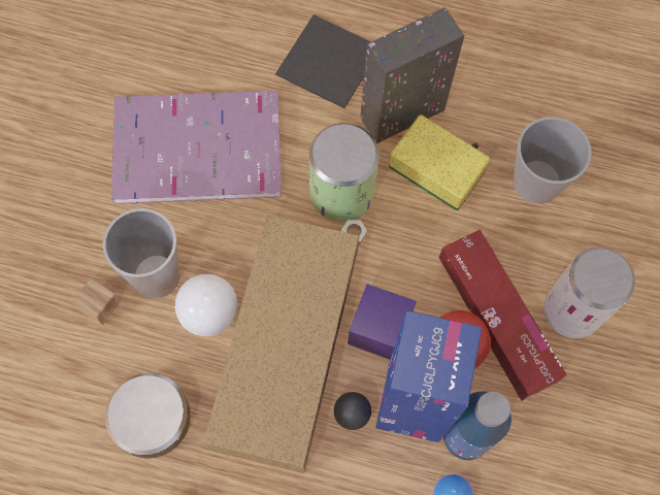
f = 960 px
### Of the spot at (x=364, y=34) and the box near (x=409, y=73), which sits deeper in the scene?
spot at (x=364, y=34)

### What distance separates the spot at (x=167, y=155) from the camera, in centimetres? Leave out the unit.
111.0

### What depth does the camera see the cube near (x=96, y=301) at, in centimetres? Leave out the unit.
103.0

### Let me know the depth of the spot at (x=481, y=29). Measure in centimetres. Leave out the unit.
118.9

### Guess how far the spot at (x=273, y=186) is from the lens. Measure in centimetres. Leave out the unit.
109.8

